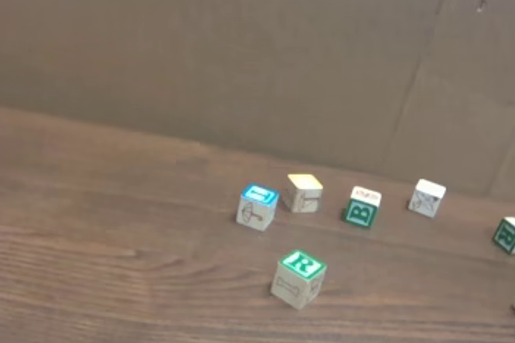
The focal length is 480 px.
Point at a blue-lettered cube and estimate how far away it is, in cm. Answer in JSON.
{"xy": [257, 198], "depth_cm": 45.0}
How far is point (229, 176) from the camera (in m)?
0.547
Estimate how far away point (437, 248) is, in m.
0.490
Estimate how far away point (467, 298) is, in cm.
42.5
